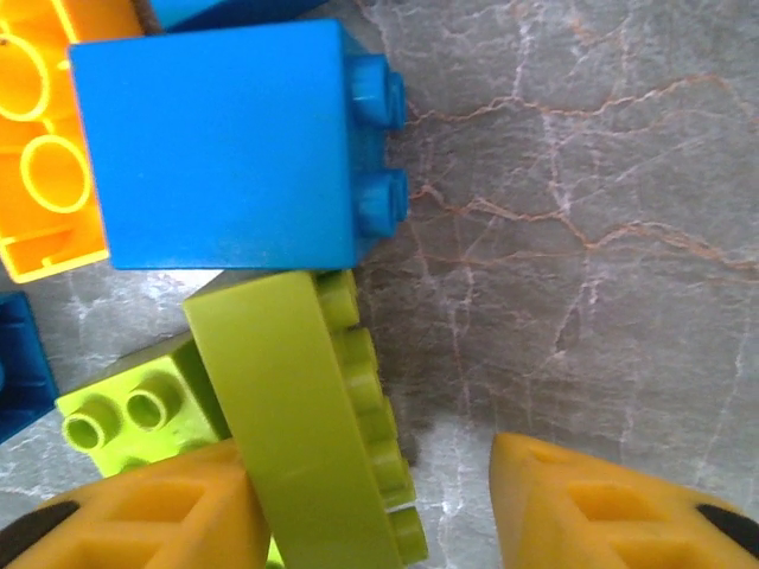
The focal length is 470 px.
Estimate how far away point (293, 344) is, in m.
0.067
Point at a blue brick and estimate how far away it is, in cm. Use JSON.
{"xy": [235, 141], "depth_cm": 6.2}
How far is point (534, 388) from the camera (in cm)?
9.8
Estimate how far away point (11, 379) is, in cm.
11.4
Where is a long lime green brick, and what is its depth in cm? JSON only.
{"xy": [291, 366], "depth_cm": 6.8}
